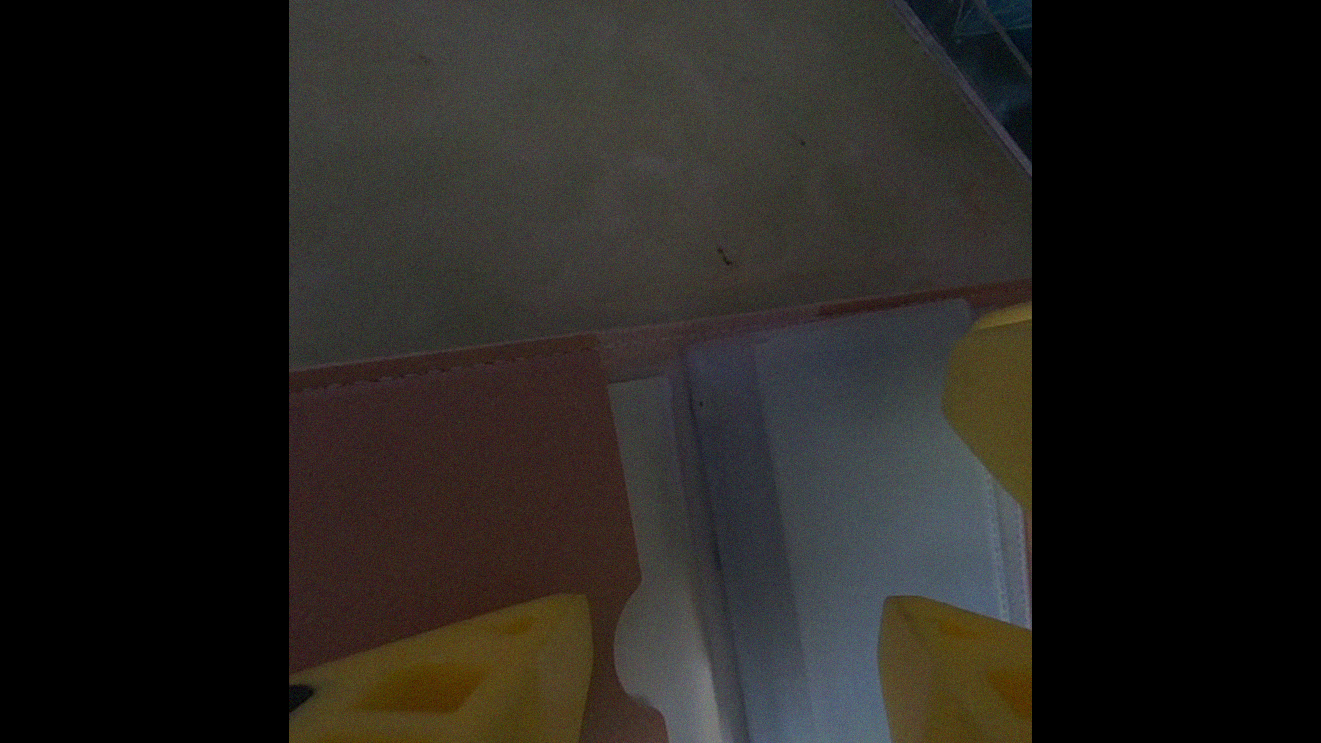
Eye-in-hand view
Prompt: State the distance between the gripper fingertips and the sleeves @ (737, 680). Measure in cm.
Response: Distance is 3.8 centimetres.

